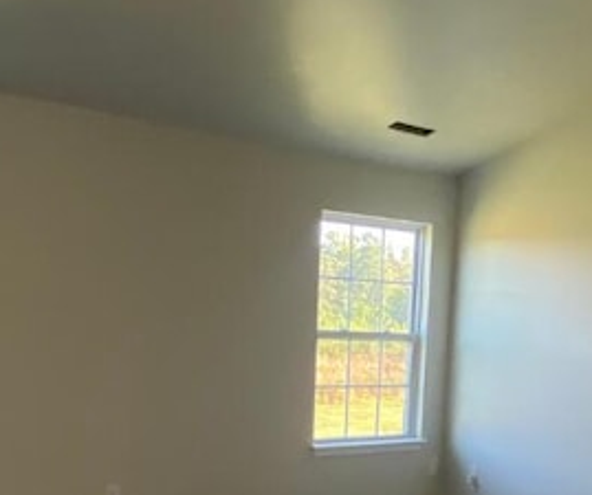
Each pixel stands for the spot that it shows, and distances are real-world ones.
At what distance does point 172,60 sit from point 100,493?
7.42 ft

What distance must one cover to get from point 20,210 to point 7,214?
7 cm

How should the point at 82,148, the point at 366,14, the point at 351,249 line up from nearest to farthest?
the point at 366,14
the point at 82,148
the point at 351,249

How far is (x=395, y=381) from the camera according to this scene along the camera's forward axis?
524cm

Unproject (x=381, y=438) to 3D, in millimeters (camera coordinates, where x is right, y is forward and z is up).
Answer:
(586, 5103, -1313)

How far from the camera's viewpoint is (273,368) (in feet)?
15.3

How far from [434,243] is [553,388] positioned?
51.2 inches

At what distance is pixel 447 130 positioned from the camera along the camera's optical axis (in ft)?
15.5

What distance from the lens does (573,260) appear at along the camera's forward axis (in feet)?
14.9

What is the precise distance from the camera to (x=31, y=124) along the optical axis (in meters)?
4.00

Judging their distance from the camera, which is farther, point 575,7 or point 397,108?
point 397,108

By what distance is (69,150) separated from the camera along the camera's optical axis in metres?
4.10

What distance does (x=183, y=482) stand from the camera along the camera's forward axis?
4297mm

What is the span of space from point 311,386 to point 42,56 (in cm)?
243

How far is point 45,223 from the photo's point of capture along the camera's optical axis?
3.99m

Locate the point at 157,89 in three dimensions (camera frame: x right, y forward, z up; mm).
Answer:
(-687, 3988, 756)

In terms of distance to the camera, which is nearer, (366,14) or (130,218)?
(366,14)

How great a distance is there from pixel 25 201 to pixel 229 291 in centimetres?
123

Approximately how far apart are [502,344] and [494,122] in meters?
1.38

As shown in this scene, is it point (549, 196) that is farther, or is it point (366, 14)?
point (549, 196)

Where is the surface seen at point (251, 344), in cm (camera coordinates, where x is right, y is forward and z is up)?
(-27, 460, -59)

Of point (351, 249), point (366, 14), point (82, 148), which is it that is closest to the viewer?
point (366, 14)

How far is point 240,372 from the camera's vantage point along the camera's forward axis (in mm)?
4543
